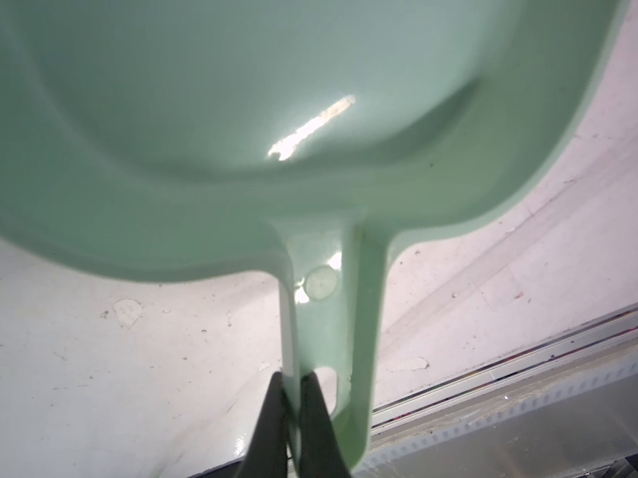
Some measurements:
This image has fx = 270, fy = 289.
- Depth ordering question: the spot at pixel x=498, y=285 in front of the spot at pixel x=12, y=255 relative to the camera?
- No.
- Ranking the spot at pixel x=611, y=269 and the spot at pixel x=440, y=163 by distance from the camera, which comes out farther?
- The spot at pixel x=611, y=269.
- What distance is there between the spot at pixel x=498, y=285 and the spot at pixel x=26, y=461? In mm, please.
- ~325 mm.
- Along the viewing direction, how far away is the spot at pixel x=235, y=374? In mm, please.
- ~159 mm.
